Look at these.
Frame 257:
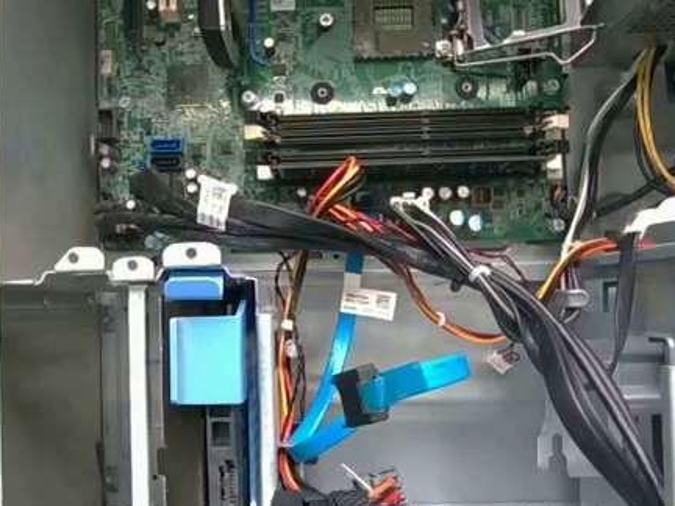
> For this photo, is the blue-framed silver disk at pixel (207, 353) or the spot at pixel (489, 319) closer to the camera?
the blue-framed silver disk at pixel (207, 353)
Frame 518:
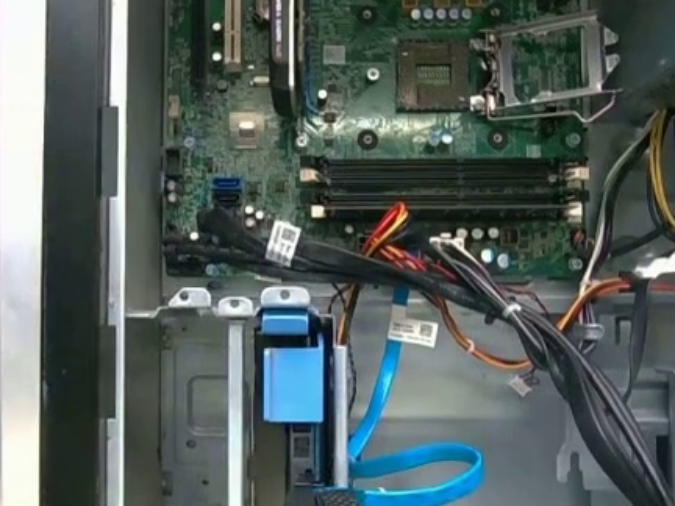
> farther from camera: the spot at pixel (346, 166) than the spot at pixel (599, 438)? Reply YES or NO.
YES
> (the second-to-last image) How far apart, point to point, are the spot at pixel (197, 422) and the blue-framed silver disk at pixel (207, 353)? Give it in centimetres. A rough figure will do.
2 cm
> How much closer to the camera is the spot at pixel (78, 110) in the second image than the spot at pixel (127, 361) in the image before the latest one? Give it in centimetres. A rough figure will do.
12 cm
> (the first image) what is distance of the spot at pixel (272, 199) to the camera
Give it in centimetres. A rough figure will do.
33 cm
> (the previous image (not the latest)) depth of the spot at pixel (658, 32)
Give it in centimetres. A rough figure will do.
31 cm
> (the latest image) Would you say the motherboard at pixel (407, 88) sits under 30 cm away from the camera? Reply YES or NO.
NO
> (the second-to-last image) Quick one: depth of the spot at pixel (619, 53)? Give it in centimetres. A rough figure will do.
33 cm
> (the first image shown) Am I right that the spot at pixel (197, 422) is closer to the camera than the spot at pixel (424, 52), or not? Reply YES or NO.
YES
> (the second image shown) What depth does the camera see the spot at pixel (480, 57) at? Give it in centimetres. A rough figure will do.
38 cm
